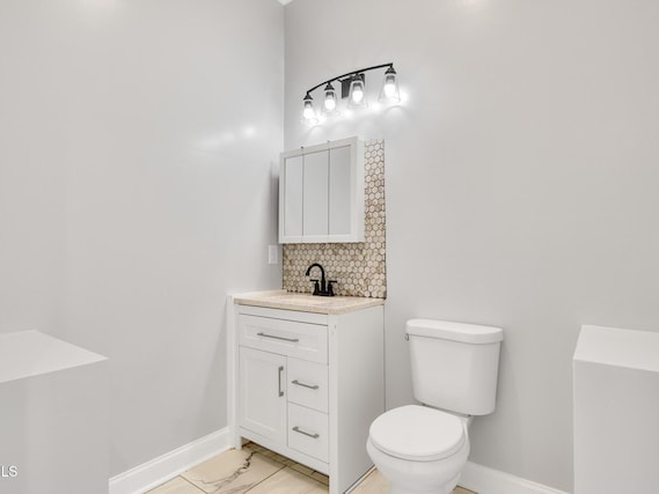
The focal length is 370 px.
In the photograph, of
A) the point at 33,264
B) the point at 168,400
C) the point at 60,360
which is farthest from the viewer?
the point at 168,400

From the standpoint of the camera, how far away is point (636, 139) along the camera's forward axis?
1.46m

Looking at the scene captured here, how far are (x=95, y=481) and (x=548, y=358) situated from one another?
1707 mm

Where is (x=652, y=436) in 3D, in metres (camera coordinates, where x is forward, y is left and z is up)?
(1.04, -0.90, -0.53)

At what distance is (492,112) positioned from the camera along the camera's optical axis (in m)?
1.78

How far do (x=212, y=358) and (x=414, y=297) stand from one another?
1.18m

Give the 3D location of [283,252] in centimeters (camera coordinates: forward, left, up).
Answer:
(259, 32, -4)

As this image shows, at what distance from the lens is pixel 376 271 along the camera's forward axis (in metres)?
2.14

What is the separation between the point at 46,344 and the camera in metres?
1.26

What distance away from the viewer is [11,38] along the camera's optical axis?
1.41 m

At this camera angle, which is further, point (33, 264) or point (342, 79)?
point (342, 79)

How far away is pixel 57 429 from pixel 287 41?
2.59 metres

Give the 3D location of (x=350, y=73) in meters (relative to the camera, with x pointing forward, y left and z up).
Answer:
(2.27, -0.13, 1.05)

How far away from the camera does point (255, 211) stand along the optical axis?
7.88ft

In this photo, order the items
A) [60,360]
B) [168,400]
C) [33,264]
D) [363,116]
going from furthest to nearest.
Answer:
[363,116]
[168,400]
[33,264]
[60,360]

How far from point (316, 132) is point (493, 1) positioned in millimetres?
1174

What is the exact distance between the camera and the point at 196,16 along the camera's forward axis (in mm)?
2070

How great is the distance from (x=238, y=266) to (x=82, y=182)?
3.05 feet

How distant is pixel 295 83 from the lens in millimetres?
2584

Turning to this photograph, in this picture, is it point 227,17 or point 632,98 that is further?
point 227,17

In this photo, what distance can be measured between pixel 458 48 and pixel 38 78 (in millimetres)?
1884

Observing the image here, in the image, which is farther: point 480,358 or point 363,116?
point 363,116

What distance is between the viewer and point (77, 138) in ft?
5.21
